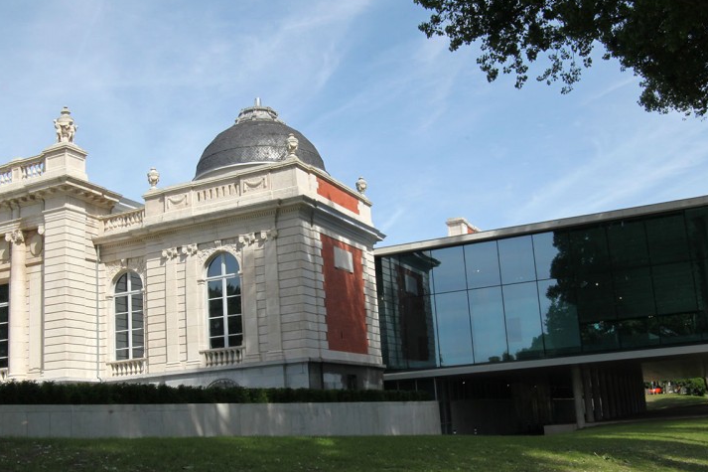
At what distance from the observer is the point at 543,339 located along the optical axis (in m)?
38.3

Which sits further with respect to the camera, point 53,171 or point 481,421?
point 481,421

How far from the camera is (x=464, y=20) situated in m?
19.5

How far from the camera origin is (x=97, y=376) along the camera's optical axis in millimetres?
33634

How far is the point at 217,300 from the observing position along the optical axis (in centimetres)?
3242

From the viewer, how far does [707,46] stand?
21.2m

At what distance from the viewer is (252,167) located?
33.5 m

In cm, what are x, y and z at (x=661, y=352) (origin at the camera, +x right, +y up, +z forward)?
(1380, -521, 3561)

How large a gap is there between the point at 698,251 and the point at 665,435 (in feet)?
43.8

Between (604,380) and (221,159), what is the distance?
1062 inches

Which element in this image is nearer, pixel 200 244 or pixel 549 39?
pixel 549 39

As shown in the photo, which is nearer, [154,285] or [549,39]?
[549,39]

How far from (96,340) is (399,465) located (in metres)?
23.0

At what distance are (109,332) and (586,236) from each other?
22.3m

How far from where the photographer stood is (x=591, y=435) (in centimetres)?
2542

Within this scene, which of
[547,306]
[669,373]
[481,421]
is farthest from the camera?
[669,373]

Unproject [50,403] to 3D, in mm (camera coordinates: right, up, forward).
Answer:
(-7118, -3939, 18900)

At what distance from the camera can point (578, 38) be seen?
19.5 m

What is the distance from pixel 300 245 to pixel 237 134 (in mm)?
9109

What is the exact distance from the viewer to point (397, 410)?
30.5m

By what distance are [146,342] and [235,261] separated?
528cm

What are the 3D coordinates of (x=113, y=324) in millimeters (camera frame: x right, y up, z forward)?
(-10302, -3801, 34599)

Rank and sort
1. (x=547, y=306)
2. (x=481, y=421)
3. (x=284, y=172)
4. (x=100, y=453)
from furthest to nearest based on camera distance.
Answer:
(x=481, y=421) → (x=547, y=306) → (x=284, y=172) → (x=100, y=453)
